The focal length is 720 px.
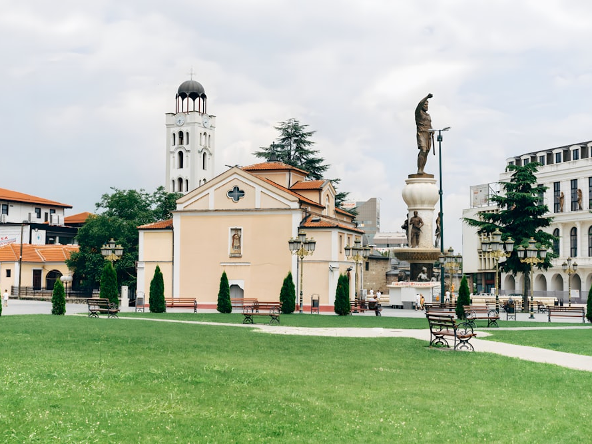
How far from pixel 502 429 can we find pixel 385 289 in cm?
6935

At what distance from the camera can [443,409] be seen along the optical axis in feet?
31.1

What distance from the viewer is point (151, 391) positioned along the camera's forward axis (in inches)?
398

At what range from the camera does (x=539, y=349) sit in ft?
58.6

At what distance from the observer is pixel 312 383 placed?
11.1 m

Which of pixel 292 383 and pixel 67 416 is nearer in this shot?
pixel 67 416

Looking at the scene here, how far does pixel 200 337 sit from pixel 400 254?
1145 inches

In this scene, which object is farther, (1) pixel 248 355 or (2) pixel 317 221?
(2) pixel 317 221

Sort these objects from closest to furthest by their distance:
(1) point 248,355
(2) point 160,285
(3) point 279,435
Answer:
(3) point 279,435 < (1) point 248,355 < (2) point 160,285

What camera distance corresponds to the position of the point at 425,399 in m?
10.1

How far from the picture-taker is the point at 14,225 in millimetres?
77667

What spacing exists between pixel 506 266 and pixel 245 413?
39.2 meters

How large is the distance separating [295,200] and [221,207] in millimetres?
5258

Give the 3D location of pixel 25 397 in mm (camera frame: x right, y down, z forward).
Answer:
(-3433, 2224, 9181)

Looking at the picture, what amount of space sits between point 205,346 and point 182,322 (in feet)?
34.7

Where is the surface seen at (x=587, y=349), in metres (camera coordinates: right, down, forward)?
(7.15, 3.13, 17.56)

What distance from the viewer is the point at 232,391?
33.7 ft

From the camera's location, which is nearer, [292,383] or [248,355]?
[292,383]

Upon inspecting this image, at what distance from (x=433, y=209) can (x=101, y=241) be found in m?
27.2

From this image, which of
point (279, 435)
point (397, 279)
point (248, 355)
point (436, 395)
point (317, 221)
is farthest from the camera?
point (397, 279)

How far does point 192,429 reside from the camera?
8186 millimetres

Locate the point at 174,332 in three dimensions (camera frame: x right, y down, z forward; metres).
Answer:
(-3.39, 3.07, 20.04)

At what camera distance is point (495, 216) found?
45731 mm
